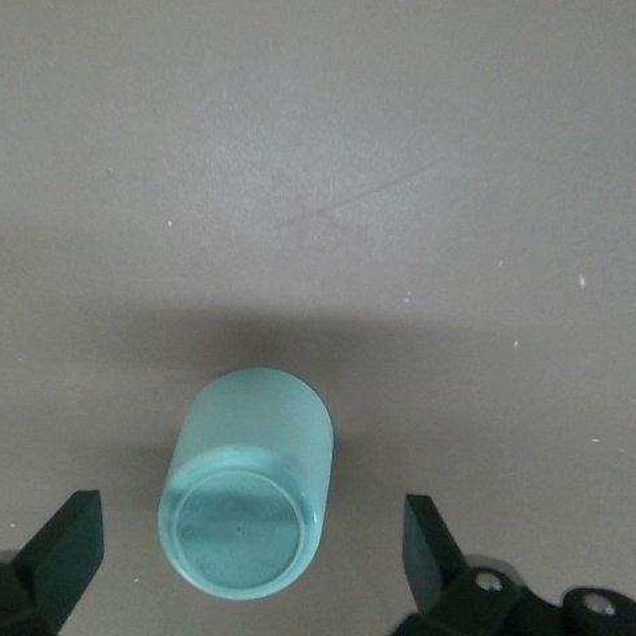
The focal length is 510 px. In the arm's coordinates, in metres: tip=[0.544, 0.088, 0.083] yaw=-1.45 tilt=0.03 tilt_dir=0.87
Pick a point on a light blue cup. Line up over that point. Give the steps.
Light blue cup: pixel (243, 502)
Going straight down, the gripper lands at: (259, 503)
Error right in the picture ≈ -0.005 m
Error up in the picture ≈ 0.001 m
Picture right, in the arm's axes = (cos(yaw), sin(yaw)) = (cos(-1.45), sin(-1.45)) = (0.121, -0.993)
Picture up, in the arm's axes = (-sin(yaw), cos(yaw)) = (0.993, 0.121)
Move = error right × picture right + error up × picture up = -0.005 × (0.121, -0.993) + 0.001 × (0.993, 0.121) = (0.000, 0.005) m
Goal = tip + move = (0.544, 0.088) + (0.000, 0.005) = (0.544, 0.093) m
Length of the move = √(0.000² + 0.005²) = 0.005 m
Lined up before the move (within 0.02 m)? 0.005 < 0.02, so yes
